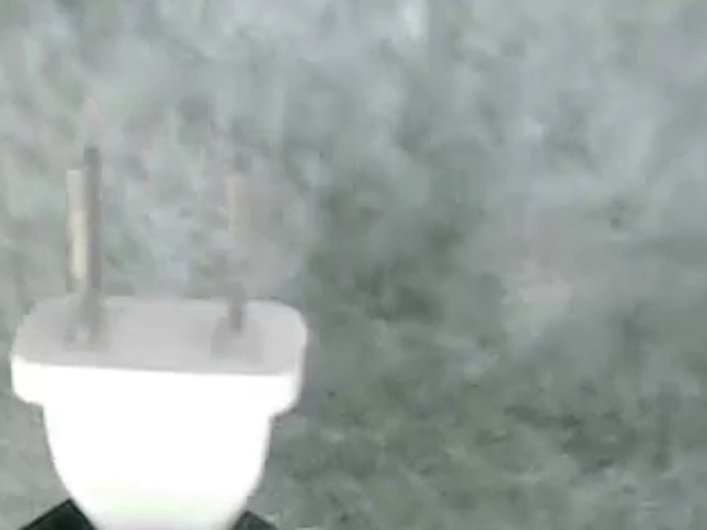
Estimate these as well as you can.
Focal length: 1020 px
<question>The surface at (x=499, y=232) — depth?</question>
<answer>Approximately 129 millimetres</answer>
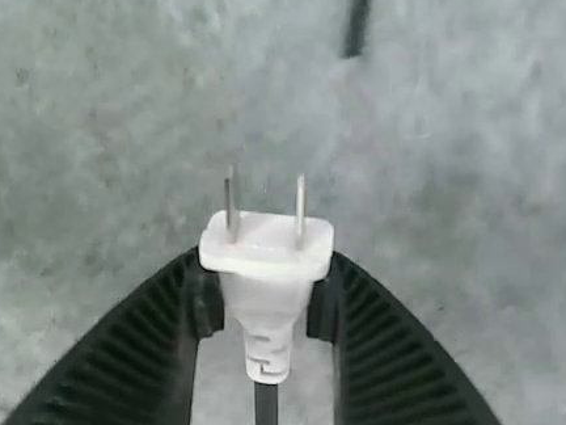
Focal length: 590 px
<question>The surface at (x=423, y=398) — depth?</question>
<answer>Approximately 88 millimetres</answer>
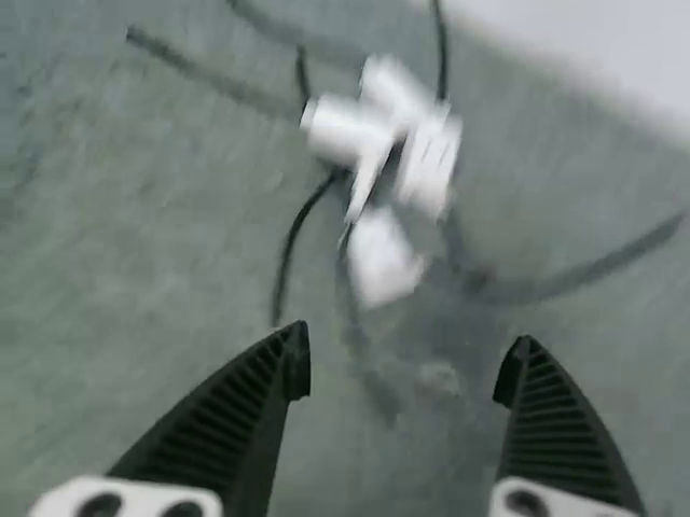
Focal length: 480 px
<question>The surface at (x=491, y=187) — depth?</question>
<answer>Approximately 323 millimetres</answer>
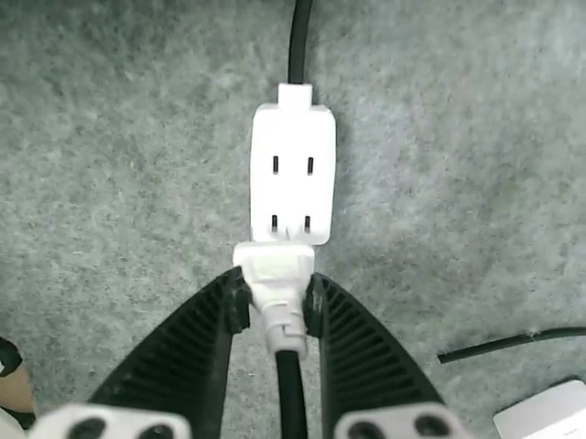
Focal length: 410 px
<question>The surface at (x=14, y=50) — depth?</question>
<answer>Approximately 143 millimetres</answer>
